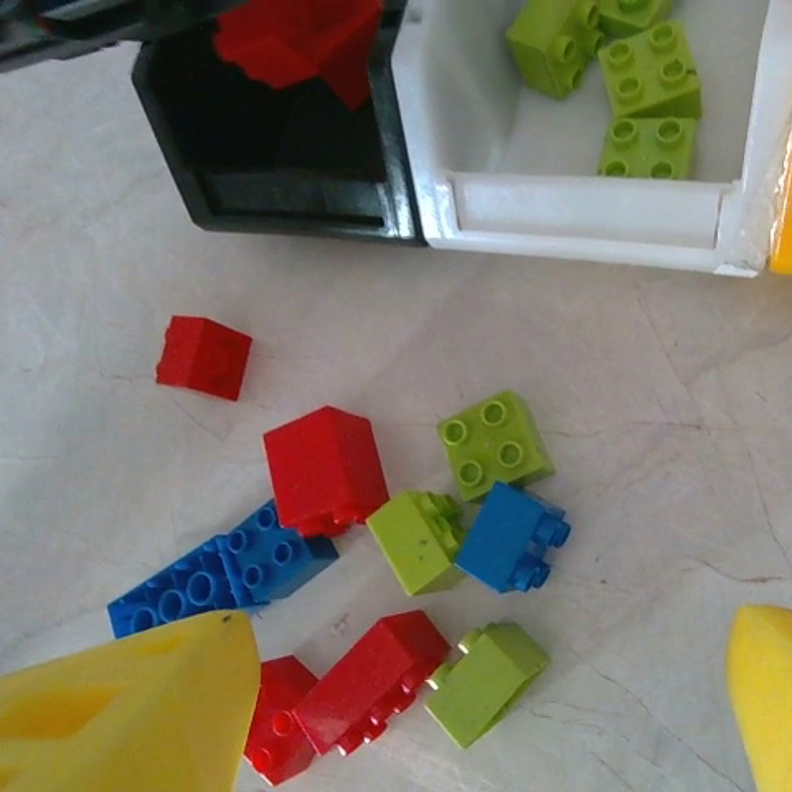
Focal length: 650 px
### is the red lego @ 375,680 thinner than 1 centimeter across
No

### How long would a straight line from the white bin @ 504,155 to the red lego @ 375,680 be (centimeters)?
Around 20.9 centimeters

